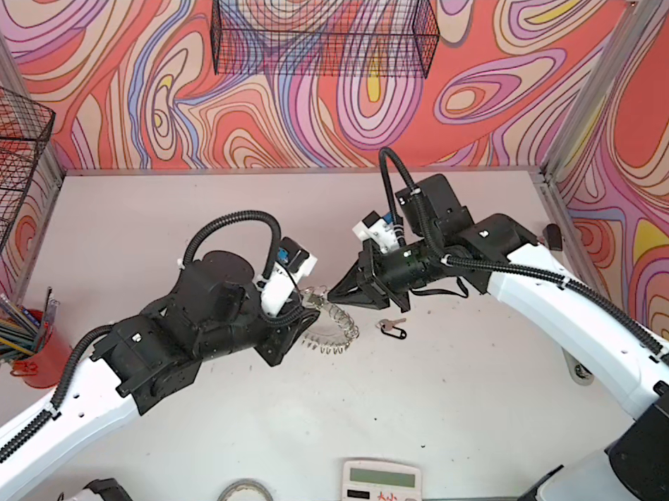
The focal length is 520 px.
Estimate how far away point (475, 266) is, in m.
0.567
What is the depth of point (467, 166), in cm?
129.7
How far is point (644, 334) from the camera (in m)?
0.472
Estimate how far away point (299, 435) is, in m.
0.852
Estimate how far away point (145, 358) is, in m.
0.491
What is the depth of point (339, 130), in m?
1.211
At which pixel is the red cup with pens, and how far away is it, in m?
(12, 329), 0.852 m
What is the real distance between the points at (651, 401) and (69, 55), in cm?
108.3
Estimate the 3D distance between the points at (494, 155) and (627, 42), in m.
0.358
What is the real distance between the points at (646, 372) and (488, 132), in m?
0.870
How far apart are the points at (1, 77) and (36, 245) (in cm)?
35.9
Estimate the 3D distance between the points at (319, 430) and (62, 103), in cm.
85.2
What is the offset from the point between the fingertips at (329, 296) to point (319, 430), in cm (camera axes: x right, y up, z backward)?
-0.9, -23.6, -10.1
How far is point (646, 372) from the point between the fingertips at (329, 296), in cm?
39.3
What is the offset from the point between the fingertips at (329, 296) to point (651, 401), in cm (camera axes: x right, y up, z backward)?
24.6, -4.4, 31.2
